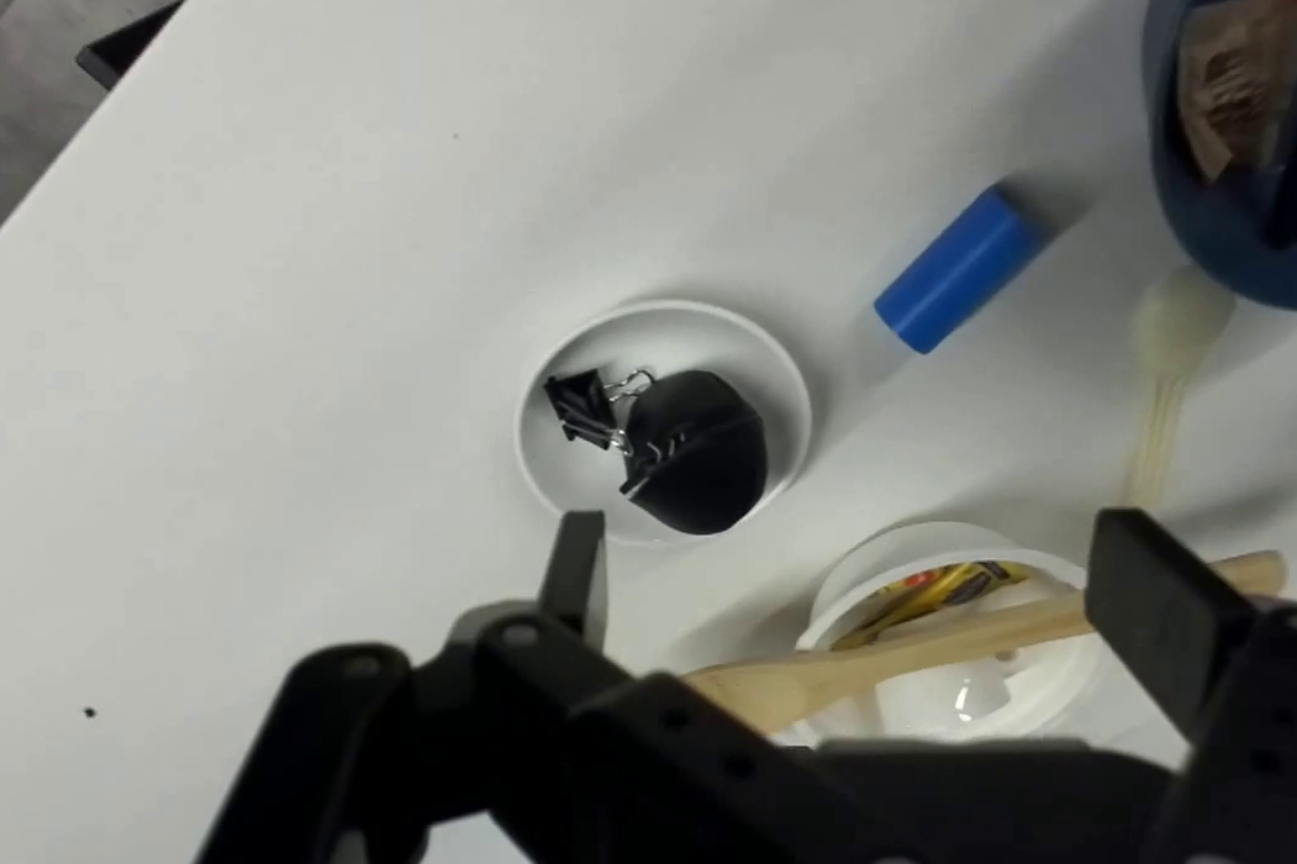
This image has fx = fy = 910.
The overall length of the blue block seen at (x=958, y=269) works out to 0.059 m.
The depth of the blue block seen at (x=958, y=269) is 0.326 m.
The blue block seen at (x=958, y=269) measures 0.029 m across.
